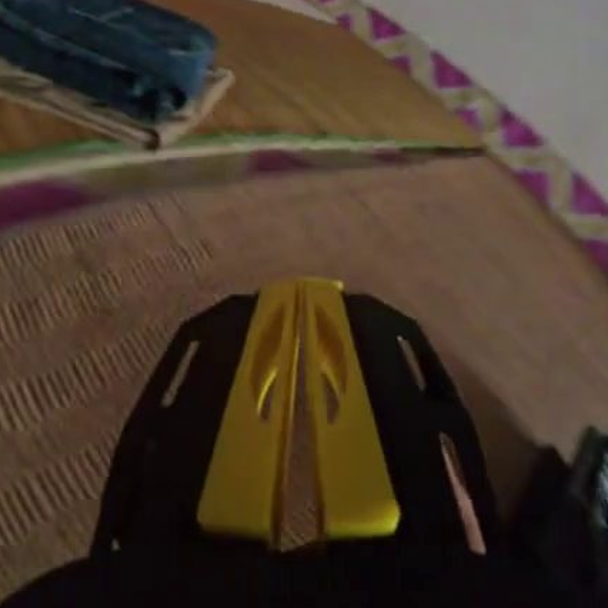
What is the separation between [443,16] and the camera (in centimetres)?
176.9

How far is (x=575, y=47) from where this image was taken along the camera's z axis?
1436 mm

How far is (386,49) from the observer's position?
2.008 m

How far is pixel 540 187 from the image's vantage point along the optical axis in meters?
1.769

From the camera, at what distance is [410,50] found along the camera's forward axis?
1936mm

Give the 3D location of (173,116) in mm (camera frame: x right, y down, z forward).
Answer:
(-207, -292, 580)

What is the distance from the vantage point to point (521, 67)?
1.643m

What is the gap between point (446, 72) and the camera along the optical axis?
6.127 ft

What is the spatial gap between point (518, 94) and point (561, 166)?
418 millimetres

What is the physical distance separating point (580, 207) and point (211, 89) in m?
1.828

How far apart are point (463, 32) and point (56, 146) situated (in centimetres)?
211.8

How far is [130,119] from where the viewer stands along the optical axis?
533 mm

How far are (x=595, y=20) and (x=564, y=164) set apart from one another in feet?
2.443

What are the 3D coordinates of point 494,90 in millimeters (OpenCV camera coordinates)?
(979, -1083, 1776)

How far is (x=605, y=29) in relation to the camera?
130.3 cm

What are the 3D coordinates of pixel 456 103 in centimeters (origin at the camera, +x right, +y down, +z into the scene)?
(79.7, -104.3, 188.9)
